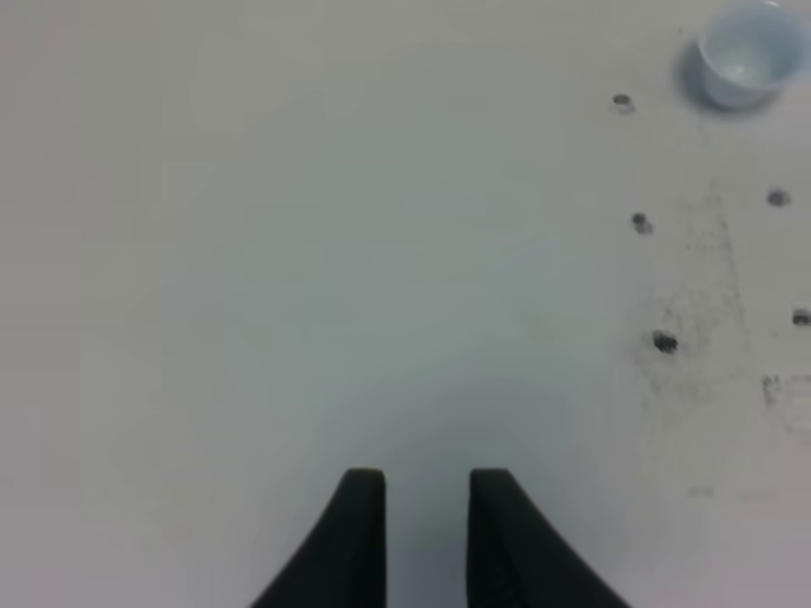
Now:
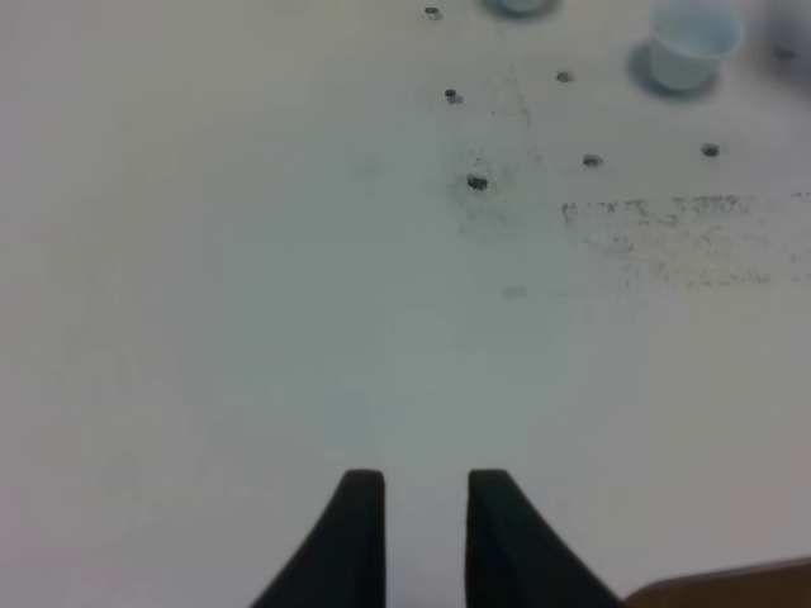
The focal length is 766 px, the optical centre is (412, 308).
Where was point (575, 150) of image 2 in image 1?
[785, 302]
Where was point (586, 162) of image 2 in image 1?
[795, 320]
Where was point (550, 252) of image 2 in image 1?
[747, 442]
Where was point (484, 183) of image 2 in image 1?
[673, 343]
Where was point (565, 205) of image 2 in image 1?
[767, 379]
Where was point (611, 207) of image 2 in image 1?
out of view
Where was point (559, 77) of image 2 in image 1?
[771, 199]
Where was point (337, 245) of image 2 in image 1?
[510, 418]
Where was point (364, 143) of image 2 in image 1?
[540, 284]
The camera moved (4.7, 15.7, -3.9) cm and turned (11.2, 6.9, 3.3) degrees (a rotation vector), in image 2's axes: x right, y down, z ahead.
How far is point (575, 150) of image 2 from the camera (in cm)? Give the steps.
Same point in image 1: (785, 302)
Lens distortion: small
Corrected for the turn = (785, 302) rotated by (-11.2, -6.9, -3.3) degrees = (684, 432)
Disparity in y = 432 - 150 = 282 px
Pixels from centre = 432 - 308 = 124 px
Depth = (focal length * move down - pixels from centre * move ahead) / disparity = (766 * 15.7 - 124 * (-3.9)) / 282 = (12026.2 - (-483.6)) / 282 = 12509.8 / 282 = 44.4 cm
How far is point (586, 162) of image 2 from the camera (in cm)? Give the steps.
Same point in image 1: (795, 320)
Lens distortion: small
Corrected for the turn = (795, 320) rotated by (-11.2, -6.9, -3.3) degrees = (696, 449)
Disparity in y = 449 - 162 = 287 px
Pixels from centre = 449 - 308 = 141 px
Depth = (focal length * move down - pixels from centre * move ahead) / disparity = (766 * 15.7 - 141 * (-3.9)) / 287 = (12026.2 - (-549.9)) / 287 = 12576.1 / 287 = 43.8 cm
